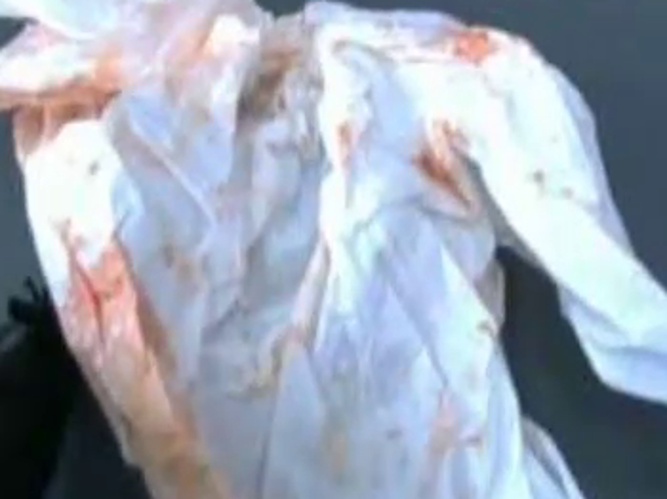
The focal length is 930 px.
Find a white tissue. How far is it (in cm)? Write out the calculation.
Position in the image: (273, 200)
Endpoints: (128, 454), (612, 205)
Span in the image = sqrt((612 - 128)**2 + (454 - 205)**2) = 544 px
Actual span ~ 6.1 cm
Depth = focal length * actual span / span in the image = 930 * 6.1 / 544 = 10.4 cm
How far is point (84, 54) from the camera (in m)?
0.12
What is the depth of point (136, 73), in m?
0.11
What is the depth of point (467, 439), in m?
0.10
